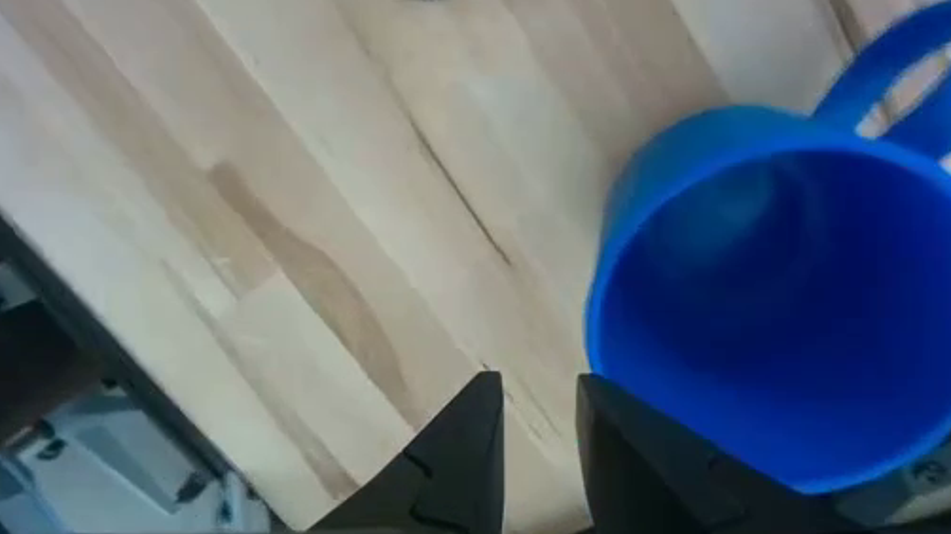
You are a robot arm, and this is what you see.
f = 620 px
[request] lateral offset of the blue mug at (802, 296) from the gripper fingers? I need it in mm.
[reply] Right: 86mm
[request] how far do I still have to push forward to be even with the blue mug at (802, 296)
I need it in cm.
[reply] 8.5cm
